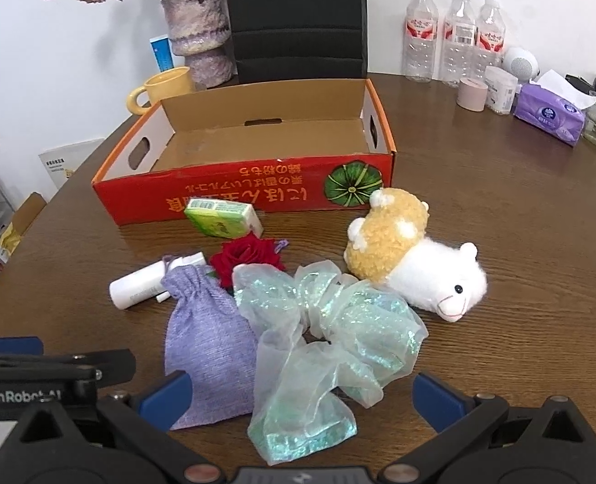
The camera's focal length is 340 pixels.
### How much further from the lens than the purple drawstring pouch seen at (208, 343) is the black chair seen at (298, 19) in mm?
299

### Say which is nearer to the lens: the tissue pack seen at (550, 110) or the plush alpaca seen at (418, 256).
plush alpaca

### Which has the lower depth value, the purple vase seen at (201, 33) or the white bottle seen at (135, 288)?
white bottle

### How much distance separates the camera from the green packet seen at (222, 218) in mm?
307

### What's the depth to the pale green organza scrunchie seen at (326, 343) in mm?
215

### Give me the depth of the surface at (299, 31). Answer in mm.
551

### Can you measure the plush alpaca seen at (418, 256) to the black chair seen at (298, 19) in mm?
524

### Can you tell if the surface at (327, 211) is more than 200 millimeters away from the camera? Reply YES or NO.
YES

